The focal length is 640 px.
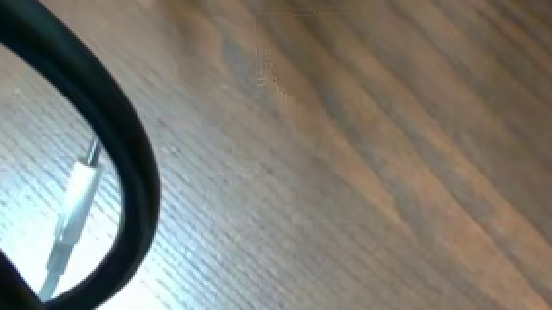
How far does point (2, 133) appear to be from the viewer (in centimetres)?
26.7

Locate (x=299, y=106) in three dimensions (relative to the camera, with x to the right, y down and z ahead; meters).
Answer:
(0.008, -0.019, 0.257)

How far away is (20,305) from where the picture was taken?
80 mm

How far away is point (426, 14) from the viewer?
0.253 metres

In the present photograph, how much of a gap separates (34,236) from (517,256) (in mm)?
197

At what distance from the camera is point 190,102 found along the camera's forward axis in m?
0.260

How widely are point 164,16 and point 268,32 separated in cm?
4.3

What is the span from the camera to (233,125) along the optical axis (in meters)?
0.259

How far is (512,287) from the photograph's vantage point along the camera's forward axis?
25.0cm

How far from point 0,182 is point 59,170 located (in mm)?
28

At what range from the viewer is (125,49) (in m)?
0.262

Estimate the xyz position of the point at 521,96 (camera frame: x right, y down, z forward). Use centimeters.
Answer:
(9.0, -2.1, 25.0)

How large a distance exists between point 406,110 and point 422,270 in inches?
2.45

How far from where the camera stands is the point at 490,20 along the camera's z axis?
0.824 feet

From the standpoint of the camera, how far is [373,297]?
0.254m

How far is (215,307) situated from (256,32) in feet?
0.372

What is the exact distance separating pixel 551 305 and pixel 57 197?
20.2 centimetres

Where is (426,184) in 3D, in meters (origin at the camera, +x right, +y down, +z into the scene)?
(0.057, 0.012, 0.253)
